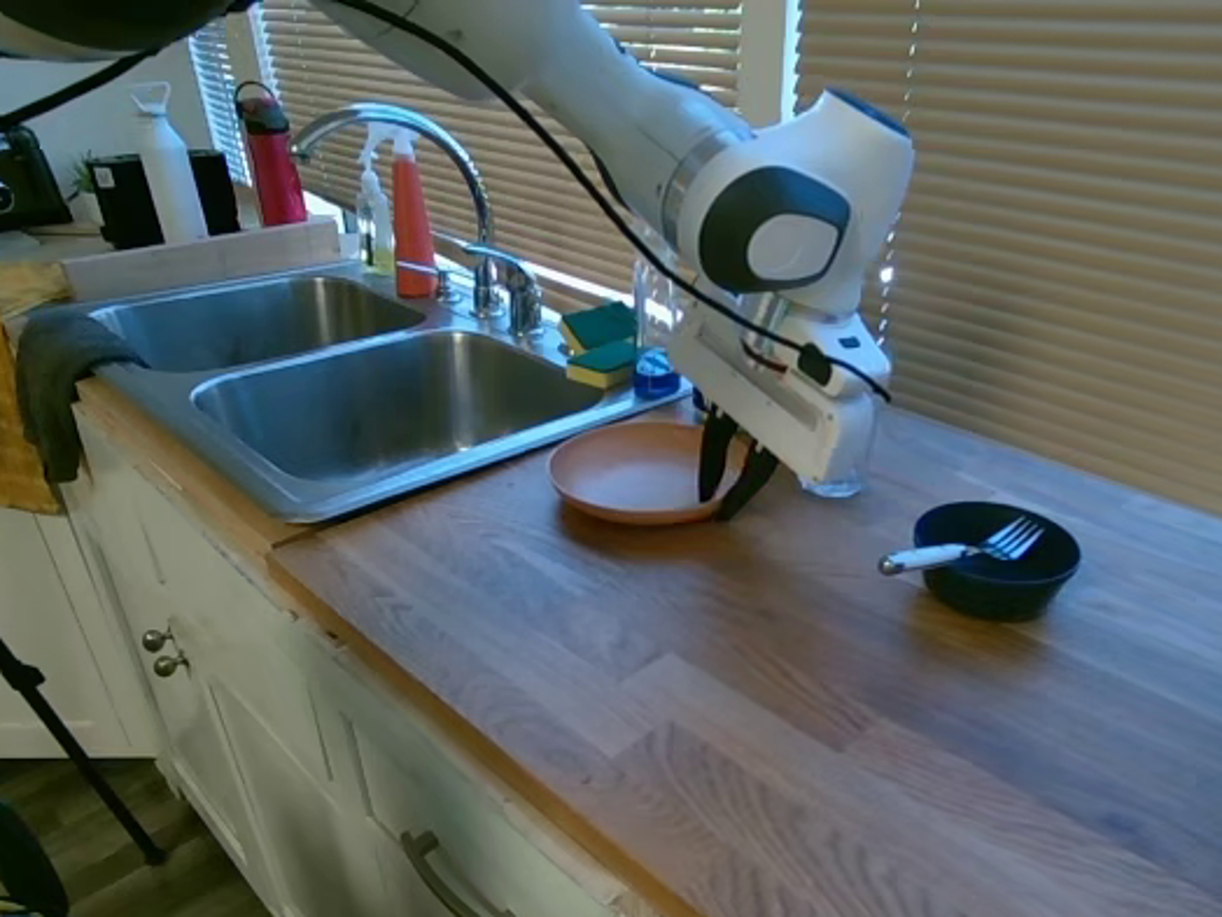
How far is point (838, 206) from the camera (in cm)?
57.9
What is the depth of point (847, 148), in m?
0.579
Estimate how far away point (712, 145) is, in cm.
56.7
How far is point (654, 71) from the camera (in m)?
0.610
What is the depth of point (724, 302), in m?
0.735
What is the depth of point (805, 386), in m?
0.673
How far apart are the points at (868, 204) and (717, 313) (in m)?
0.165
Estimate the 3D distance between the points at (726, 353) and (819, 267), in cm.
15.3
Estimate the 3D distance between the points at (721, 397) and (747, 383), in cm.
3.2
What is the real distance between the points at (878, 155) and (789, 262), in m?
0.089
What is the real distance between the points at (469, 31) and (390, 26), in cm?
3.4
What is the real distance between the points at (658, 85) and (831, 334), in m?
0.202
